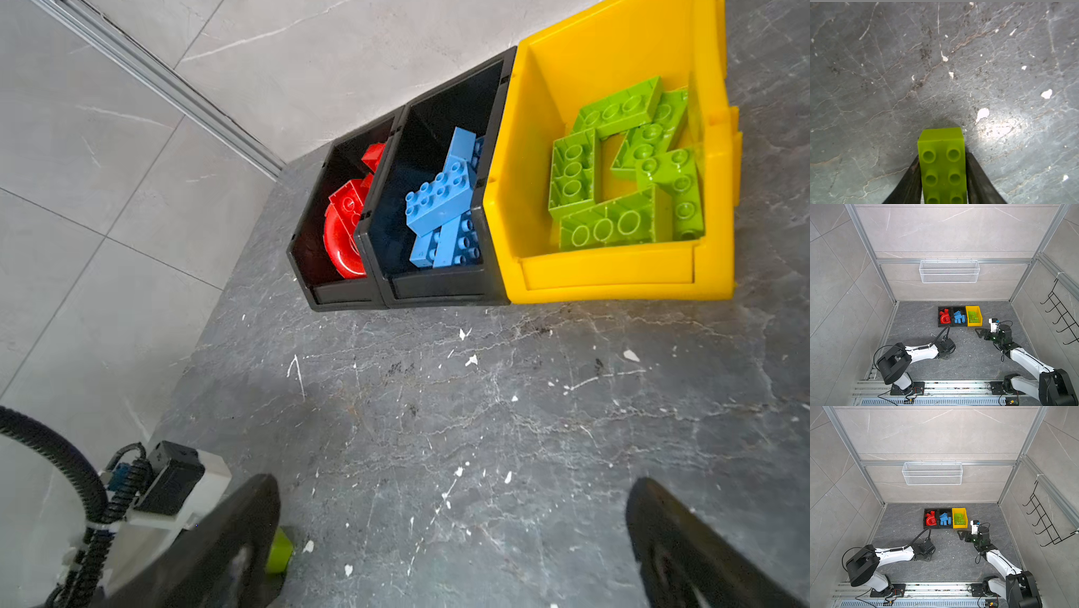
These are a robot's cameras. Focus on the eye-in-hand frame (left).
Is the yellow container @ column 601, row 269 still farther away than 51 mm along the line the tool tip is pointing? Yes
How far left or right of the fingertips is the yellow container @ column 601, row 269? 3.4 in to the right, more or less.
